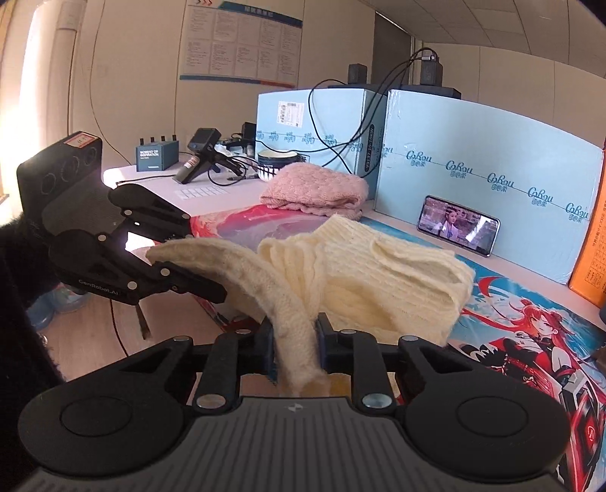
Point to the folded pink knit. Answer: (x=314, y=187)
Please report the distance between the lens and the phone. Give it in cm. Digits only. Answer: 47.4
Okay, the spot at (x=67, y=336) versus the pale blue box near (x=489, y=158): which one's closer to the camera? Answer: pale blue box near (x=489, y=158)
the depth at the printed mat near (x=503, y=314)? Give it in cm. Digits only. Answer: 27.6
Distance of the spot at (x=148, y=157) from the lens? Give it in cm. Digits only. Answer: 87.9
